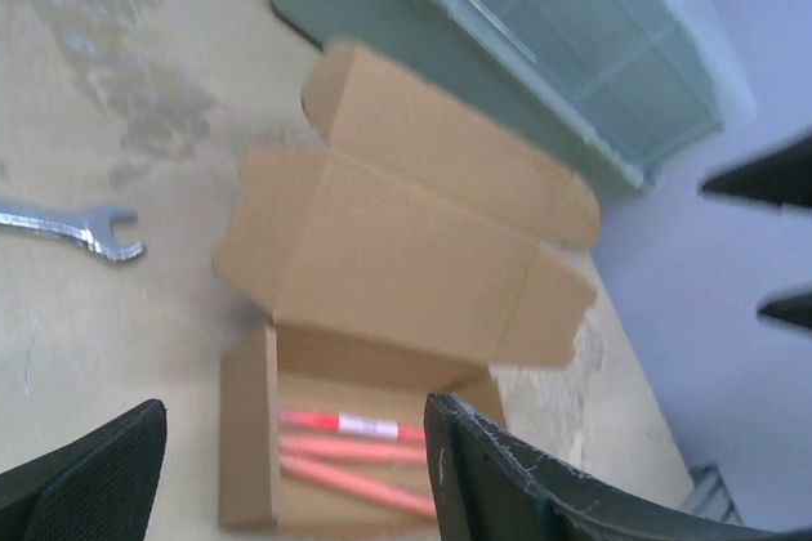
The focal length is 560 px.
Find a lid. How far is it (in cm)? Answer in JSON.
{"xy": [389, 121], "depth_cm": 28.2}
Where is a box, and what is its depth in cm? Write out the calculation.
Position in the image: (405, 277)
Edges: (247, 529), (489, 123)
Size in pixels = √((489 − 247)² + (529 − 123)²) = 473 px
Real size ≈ 25.2 cm
Distance from the camera = focal length × real size / size in pixels = 560 × 25.2 / 473 = 29.8 cm
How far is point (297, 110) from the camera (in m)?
0.436
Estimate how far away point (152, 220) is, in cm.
31.8
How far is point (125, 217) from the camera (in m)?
0.305
